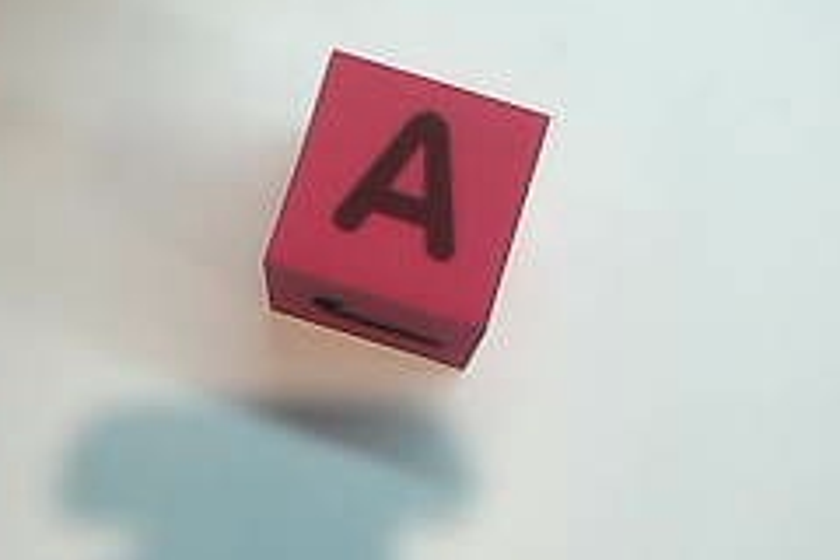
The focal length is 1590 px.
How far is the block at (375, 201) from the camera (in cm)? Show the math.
True size ~ 4.7 cm
Opposite edges: (297, 177), (508, 242)
Apparent size = sqrt((508 - 297)**2 + (242 - 177)**2) = 221 px
Depth = focal length * true size / apparent size = 1590 * 4.7 / 221 = 33.8 cm
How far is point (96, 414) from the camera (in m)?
0.38
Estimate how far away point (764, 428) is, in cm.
38.7
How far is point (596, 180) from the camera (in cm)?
39.8
